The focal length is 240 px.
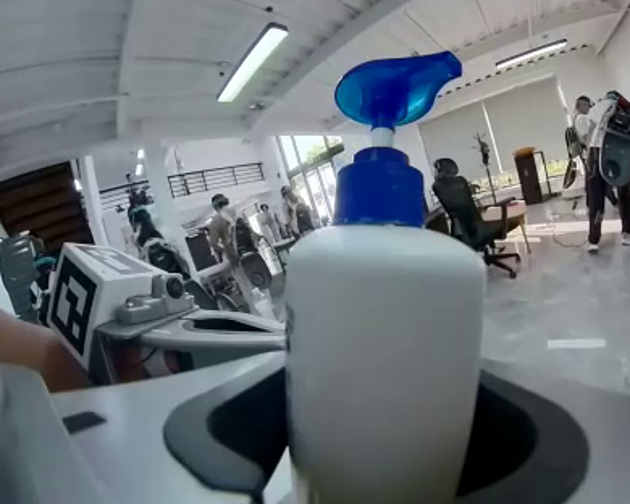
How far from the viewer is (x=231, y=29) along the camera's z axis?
181.5 cm

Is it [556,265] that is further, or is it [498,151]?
[498,151]

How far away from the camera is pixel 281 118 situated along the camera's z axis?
4.152 m

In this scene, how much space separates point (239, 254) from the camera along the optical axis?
9.384ft

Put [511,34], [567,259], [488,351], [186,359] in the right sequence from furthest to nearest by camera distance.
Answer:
[511,34] → [567,259] → [488,351] → [186,359]

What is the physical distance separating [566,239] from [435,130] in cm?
391.6

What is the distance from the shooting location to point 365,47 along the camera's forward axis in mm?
2440

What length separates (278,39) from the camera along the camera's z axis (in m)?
1.685

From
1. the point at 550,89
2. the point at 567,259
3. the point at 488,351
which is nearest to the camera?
the point at 488,351

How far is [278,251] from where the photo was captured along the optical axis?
4.037 meters

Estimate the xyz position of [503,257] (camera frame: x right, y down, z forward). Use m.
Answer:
(1.789, 0.077, 1.915)

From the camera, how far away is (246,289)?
116.24 inches

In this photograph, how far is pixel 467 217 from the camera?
176.8cm

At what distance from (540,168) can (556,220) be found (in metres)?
2.041

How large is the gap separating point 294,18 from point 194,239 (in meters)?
2.937

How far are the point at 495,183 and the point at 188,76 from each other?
18.618 ft

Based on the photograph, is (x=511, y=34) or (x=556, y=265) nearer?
(x=556, y=265)

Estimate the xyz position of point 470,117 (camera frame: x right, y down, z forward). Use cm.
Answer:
(317.4, -289.7, 404.7)

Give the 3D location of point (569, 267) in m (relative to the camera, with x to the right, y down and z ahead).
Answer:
(2.084, 0.167, 1.360)

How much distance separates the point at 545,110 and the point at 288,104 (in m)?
5.001

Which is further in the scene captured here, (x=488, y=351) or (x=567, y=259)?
(x=567, y=259)

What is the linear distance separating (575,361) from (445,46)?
393.6 centimetres

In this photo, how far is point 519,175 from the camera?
3.628 metres
